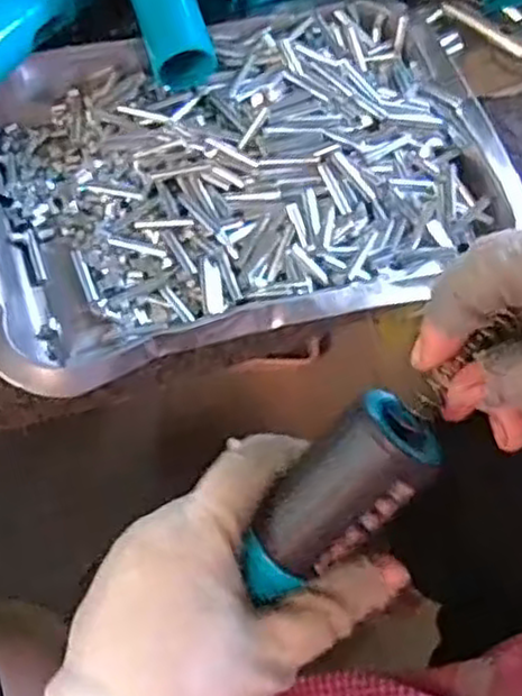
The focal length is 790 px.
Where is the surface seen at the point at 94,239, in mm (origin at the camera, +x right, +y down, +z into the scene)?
(-77, -50, 360)

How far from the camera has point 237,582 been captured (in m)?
0.260

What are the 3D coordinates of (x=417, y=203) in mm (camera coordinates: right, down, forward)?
(74, -69, 371)

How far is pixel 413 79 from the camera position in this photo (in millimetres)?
396

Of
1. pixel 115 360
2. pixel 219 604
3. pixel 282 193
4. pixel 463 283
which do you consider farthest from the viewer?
pixel 282 193

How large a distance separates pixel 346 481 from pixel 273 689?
0.069 metres

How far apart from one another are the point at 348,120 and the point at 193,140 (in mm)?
75

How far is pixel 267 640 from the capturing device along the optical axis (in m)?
0.257

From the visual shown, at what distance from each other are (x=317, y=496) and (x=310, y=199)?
0.154 metres

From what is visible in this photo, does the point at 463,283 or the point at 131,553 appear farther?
the point at 131,553

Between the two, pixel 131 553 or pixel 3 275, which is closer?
pixel 131 553

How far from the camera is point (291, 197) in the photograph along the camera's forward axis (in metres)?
0.361

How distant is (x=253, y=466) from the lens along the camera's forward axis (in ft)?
0.886

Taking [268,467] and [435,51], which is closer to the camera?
[268,467]

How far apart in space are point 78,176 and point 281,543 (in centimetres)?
20.4

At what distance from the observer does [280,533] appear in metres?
0.264

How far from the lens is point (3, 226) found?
355 mm

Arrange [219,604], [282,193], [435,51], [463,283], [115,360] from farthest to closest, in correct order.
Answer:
[435,51] → [282,193] → [115,360] → [219,604] → [463,283]

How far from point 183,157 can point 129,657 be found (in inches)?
8.78

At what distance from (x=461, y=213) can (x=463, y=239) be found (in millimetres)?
12

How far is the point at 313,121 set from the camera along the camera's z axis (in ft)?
1.219

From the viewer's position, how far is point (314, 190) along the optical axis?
36.2cm

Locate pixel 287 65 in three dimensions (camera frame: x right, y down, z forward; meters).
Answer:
(0.014, -0.141, 0.385)
